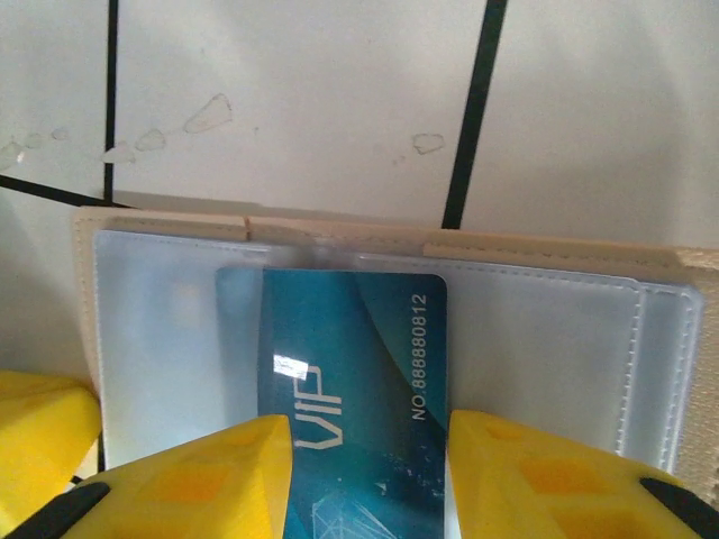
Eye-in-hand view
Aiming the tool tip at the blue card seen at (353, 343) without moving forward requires 0.3 cm left and 1.7 cm up.
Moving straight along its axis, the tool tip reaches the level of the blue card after 1.0 cm.
